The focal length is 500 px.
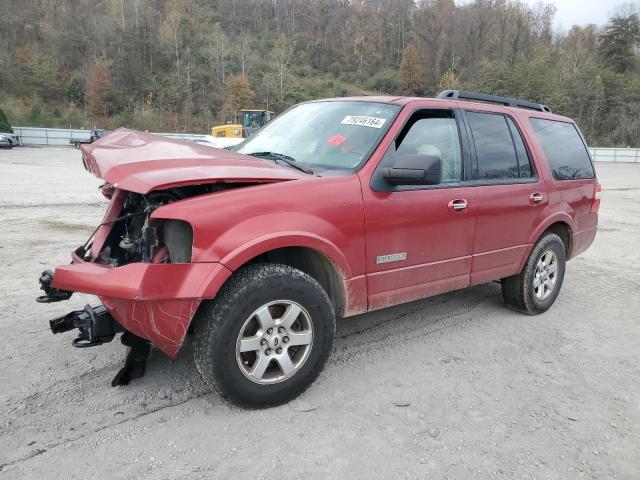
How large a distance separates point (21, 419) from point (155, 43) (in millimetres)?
73437

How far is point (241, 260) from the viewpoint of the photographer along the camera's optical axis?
2.73 metres

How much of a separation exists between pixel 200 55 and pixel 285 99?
16472 mm

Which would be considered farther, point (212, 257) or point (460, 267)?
point (460, 267)

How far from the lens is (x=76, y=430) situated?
271 centimetres

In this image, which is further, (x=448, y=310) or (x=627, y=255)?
(x=627, y=255)

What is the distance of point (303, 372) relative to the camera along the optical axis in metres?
3.05

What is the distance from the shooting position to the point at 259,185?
292 centimetres

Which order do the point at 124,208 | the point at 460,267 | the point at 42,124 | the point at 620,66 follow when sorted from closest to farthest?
1. the point at 124,208
2. the point at 460,267
3. the point at 42,124
4. the point at 620,66

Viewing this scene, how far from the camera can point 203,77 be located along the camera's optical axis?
214ft

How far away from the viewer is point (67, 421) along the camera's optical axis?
279 centimetres

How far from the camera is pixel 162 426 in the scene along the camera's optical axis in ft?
9.11

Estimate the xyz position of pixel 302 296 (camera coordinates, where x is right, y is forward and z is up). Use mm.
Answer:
(-104, 2953, -336)

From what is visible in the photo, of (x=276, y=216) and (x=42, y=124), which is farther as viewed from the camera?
(x=42, y=124)

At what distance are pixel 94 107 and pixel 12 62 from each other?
1272 centimetres

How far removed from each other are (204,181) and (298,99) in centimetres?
6306

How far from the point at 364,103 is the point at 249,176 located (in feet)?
4.85

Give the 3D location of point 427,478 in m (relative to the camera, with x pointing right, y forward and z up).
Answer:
(0.53, 2.47, -1.19)

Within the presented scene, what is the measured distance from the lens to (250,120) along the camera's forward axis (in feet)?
110

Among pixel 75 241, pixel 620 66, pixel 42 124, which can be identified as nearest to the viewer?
pixel 75 241

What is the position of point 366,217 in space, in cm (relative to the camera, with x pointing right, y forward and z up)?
(31, 327, 15)

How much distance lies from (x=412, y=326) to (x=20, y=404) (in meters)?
2.98

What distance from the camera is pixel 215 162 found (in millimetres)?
2998
